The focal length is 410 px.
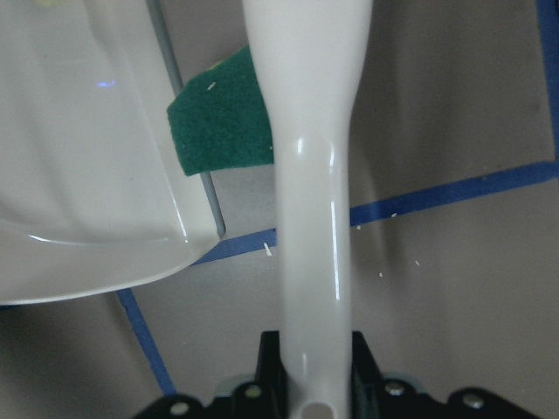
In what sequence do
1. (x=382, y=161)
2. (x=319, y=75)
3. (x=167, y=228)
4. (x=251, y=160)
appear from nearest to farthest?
(x=319, y=75) → (x=251, y=160) → (x=382, y=161) → (x=167, y=228)

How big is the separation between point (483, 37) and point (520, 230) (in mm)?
91

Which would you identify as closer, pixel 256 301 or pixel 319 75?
pixel 319 75

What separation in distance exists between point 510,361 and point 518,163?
10.9 centimetres

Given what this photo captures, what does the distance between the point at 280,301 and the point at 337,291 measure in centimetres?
1.9

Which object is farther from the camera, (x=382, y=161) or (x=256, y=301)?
(x=256, y=301)

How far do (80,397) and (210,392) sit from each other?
9.1 centimetres

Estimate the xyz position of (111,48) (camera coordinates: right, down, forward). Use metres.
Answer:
(-0.081, -0.077, 0.193)

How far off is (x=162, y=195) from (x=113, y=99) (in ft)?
0.174

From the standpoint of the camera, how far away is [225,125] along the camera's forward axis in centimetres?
16.8

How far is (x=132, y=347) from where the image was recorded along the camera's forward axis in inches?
9.78

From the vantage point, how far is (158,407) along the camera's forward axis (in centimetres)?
10.4

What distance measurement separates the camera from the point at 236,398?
4.32 inches

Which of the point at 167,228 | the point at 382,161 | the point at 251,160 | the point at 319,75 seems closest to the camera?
the point at 319,75

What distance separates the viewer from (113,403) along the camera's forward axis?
10.44 inches

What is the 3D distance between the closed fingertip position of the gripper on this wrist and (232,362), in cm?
9.8

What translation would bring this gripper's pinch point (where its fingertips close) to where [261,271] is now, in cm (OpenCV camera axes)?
(-2.2, -2.4, 6.1)

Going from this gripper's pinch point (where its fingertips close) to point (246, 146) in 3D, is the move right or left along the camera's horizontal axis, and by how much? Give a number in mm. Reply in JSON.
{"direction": "left", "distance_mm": 26}

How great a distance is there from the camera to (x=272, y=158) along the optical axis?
166mm

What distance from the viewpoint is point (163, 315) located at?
238 millimetres

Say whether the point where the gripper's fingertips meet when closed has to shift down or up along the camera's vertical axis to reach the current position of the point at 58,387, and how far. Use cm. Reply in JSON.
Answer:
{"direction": "down", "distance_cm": 6.0}

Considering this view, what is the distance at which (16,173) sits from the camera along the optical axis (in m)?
0.220

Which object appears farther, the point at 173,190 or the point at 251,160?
the point at 173,190

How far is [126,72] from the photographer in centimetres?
19.6

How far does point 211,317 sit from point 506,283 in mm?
158

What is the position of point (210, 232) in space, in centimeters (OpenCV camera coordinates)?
(-3.7, 1.2, 21.6)

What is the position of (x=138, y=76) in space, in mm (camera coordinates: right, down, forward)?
(-69, -64, 196)
